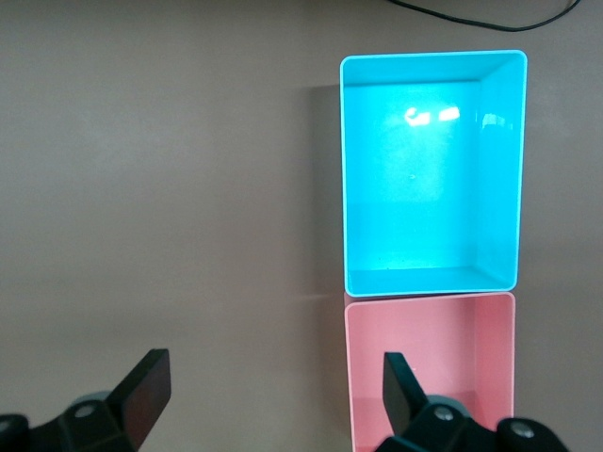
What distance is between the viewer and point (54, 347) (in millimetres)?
628

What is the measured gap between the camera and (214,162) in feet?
1.921

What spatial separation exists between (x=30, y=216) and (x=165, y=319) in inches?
11.05

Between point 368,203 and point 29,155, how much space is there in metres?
0.557

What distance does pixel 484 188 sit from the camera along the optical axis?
569 mm

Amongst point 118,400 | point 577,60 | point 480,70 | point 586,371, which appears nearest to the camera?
point 118,400

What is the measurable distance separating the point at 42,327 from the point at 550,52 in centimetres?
94.5

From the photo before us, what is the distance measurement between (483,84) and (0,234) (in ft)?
2.689

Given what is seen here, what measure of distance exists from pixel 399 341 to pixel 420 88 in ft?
1.365

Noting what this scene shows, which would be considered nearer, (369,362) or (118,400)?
(118,400)

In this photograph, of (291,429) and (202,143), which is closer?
(202,143)

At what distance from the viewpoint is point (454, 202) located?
23.25 inches

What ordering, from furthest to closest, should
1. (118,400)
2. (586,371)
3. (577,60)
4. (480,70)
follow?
(586,371) → (577,60) → (480,70) → (118,400)

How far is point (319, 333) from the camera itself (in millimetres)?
621

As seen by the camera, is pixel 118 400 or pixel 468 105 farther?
pixel 468 105

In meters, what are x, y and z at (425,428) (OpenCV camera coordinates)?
(0.033, 0.055, 0.099)

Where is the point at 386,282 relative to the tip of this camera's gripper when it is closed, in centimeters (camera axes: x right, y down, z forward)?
(13.6, 2.3, 38.8)

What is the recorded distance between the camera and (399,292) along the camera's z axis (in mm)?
507

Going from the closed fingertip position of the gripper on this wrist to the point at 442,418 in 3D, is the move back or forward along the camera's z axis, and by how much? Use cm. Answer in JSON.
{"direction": "back", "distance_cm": 6.2}

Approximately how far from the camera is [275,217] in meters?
0.596

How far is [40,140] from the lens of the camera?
583 millimetres

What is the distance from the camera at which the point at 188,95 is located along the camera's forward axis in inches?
22.53

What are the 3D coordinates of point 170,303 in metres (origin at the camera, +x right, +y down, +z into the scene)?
(-0.227, 0.129, 0.616)

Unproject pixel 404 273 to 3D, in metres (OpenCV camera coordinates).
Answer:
(0.161, 0.074, 0.583)

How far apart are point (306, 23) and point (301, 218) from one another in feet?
0.995

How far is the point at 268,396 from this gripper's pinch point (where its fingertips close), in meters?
0.531

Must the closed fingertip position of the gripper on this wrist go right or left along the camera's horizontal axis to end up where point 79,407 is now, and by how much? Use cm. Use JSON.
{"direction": "left", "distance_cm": 5.5}
